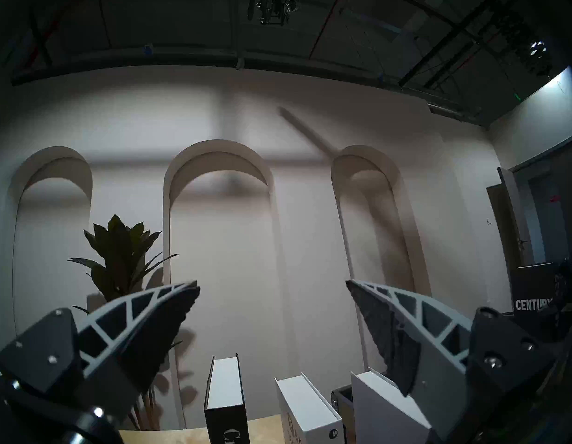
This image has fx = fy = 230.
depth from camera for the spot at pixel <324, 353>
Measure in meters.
It's roughly 1.479 m from the lens.
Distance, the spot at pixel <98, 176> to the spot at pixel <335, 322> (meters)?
Roughly 1.942 m.
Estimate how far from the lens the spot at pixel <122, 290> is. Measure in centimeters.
Depth: 111.1 cm.
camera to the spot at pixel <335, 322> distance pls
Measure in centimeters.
Roughly 155.9 cm.
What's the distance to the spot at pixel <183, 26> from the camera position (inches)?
Around 110.6 in.
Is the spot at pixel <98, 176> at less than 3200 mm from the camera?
yes
